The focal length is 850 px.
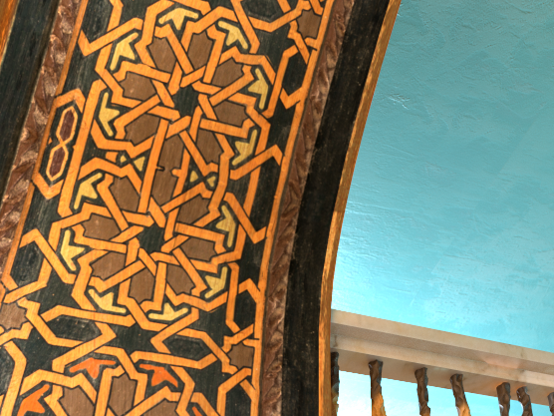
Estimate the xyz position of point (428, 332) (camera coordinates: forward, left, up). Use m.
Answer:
(2.82, -0.51, -0.42)

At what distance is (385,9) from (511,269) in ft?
7.36

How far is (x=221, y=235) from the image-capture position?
2746mm

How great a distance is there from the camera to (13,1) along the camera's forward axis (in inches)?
106

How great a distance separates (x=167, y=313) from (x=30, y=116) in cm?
70

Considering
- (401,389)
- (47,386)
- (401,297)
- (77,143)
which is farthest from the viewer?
(401,389)

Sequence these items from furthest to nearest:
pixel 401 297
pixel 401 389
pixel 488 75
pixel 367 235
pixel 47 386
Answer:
pixel 401 389 > pixel 401 297 > pixel 367 235 > pixel 488 75 > pixel 47 386

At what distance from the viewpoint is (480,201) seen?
4252mm

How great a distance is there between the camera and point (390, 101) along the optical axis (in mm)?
3844

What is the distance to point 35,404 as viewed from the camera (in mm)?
2248

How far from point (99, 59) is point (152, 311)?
78 centimetres

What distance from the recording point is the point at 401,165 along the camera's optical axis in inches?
162

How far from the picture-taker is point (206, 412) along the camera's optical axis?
2.36 metres

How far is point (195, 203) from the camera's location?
2756 millimetres

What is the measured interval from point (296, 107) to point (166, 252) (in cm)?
62

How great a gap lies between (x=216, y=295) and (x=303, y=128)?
621mm

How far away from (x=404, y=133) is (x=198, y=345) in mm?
1816

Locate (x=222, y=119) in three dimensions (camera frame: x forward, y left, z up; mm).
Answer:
(2805, 165, 279)

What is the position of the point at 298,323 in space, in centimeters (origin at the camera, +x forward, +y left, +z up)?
(267, -7, -36)

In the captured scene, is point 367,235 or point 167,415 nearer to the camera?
point 167,415

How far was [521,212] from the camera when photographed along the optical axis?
4305 millimetres

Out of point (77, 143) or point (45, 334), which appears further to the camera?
point (77, 143)

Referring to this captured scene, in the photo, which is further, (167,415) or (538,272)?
(538,272)
